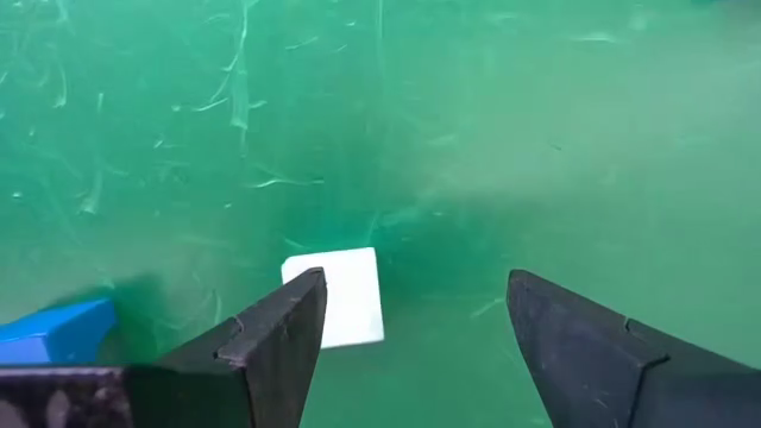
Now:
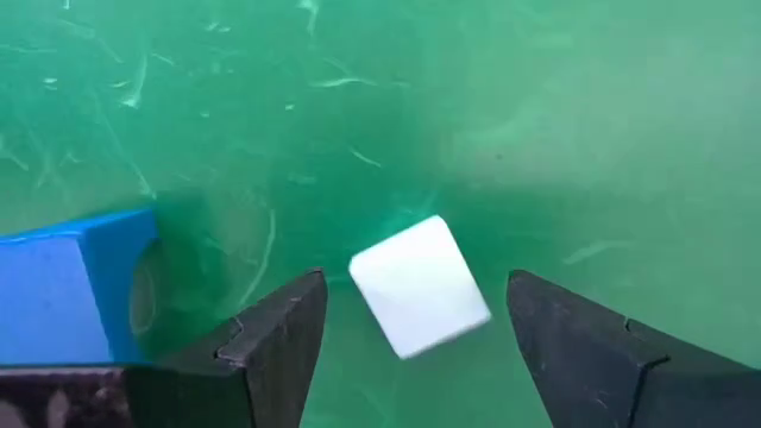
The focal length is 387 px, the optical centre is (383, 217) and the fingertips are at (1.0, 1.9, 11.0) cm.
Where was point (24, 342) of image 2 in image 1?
out of view
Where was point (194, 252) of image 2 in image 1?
[150, 334]
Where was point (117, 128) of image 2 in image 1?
[77, 231]
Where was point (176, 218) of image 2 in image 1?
[132, 304]
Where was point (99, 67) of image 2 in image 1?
[60, 181]
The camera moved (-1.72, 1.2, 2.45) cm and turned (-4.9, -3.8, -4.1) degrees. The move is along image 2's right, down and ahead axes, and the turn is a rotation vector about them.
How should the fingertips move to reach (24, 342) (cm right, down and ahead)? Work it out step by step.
Same point in image 1: out of view, so can't triangulate
Estimated depth ≈ 9.1 cm
Right of the camera = (x - centre x) * depth / focal length = (24 - 383) * 9.1 / 387 = -8.4 cm
Down from the camera = (y - centre y) * depth / focal length = (342 - 217) * 9.1 / 387 = 2.9 cm
Offset = (right, down, depth) - fingertips = (-8.4, 2.9, 9.1) - (1.0, 1.9, 11.0) = (-9.4, 1.0, -1.9) cm
Is that point where the fingertips would close? no
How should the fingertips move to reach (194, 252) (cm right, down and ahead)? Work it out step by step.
Same point in image 1: (150, 334)
Lens distortion: small
Without the rotation = (150, 334) rotated by (4.9, 3.8, 4.1) degrees = (182, 280)
Parallax in y = 280 - 252 = 28 px
Pixels from centre = 280 - 217 = 63 px
Depth = (focal length * move down - pixels from centre * move ahead) / parallax = (387 * 1.2 - 63 * 2.45) / 28 = (464.4 - 154.35) / 28 = 310.05 / 28 = 11.1 cm
Right of the camera = (x - centre x) * depth / focal length = (194 - 383) * 11.1 / 387 = -5.4 cm
Down from the camera = (y - centre y) * depth / focal length = (252 - 217) * 11.1 / 387 = 1.0 cm
Offset = (right, down, depth) - fingertips = (-5.4, 1.0, 11.1) - (1.0, 1.9, 11.0) = (-6.4, -0.9, 0.1) cm
Is that point where the fingertips would close? no
